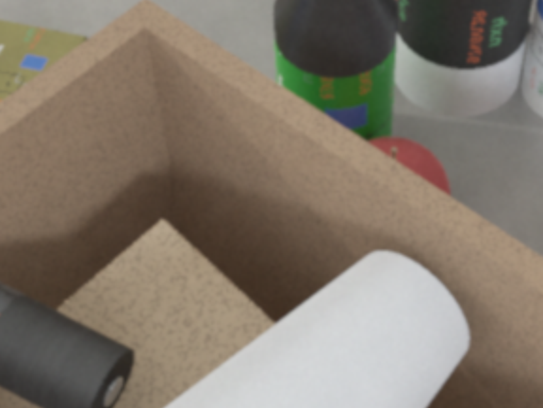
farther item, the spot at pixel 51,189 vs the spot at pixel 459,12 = the spot at pixel 459,12
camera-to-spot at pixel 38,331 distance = 43.8 cm
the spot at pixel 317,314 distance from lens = 41.7 cm
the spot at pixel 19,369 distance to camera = 43.6 cm
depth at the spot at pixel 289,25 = 56.1 cm
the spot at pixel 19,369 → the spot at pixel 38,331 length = 1.4 cm
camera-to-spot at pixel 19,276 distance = 51.5 cm
